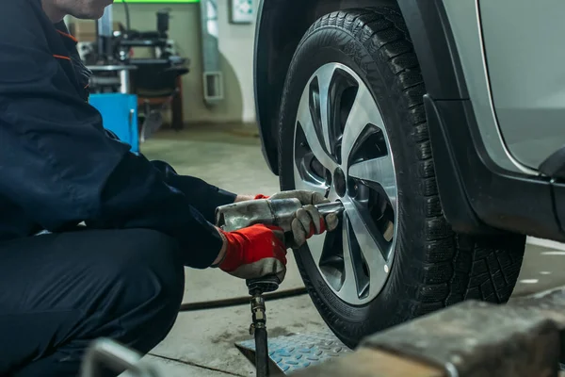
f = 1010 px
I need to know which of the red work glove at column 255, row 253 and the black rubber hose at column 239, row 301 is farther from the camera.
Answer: The black rubber hose.
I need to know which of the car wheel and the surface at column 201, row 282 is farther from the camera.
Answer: The surface at column 201, row 282.
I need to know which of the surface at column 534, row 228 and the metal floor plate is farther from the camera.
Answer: The metal floor plate.
